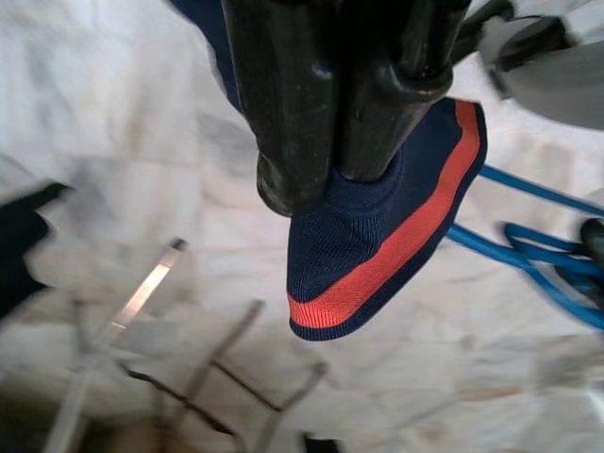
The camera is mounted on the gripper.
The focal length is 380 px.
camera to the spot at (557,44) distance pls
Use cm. approx. 43.7 cm
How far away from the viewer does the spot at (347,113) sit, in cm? approx. 6.4 cm
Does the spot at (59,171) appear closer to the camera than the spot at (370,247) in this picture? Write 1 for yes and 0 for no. 0
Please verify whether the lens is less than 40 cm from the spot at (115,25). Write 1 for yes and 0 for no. 0
